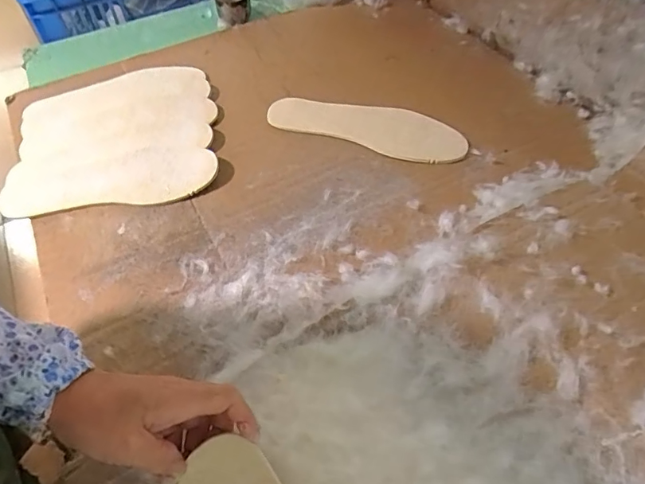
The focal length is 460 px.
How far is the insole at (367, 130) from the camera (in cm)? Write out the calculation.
Edges: (271, 103), (468, 153)
Real size ≈ 28.0 cm
Size in the image = √((468 − 271)² + (153 − 103)²) = 203 px
Depth = focal length × real size / size in the image = 460 × 28.0 / 203 = 63.4 cm
